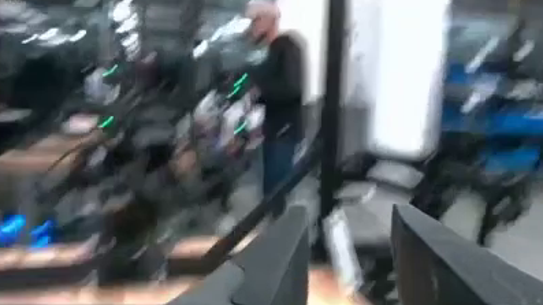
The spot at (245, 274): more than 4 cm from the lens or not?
Yes.
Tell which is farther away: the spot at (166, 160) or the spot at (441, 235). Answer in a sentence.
The spot at (166, 160) is further away.
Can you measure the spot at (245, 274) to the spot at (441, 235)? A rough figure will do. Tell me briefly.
About 4 cm.
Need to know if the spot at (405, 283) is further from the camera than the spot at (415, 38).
No.
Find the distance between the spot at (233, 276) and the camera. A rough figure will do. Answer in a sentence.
It's roughly 7 cm from the lens.
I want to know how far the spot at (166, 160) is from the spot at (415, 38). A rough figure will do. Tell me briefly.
roughly 330 cm
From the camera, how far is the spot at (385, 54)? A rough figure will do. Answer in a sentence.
It's about 353 cm away.
